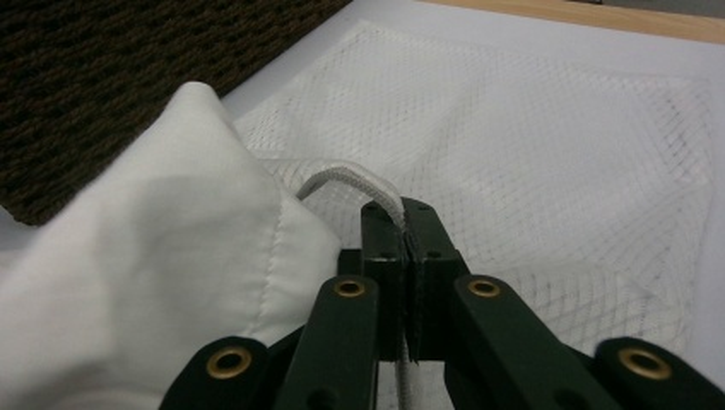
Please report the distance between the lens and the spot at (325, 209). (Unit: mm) approx. 207 millimeters
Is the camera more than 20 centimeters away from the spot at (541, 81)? yes
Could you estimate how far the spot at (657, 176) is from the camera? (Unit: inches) approx. 8.0 inches
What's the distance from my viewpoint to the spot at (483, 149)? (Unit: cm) approx. 23.1 centimeters
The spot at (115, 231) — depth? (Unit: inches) approx. 3.9 inches
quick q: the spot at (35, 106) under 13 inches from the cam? yes
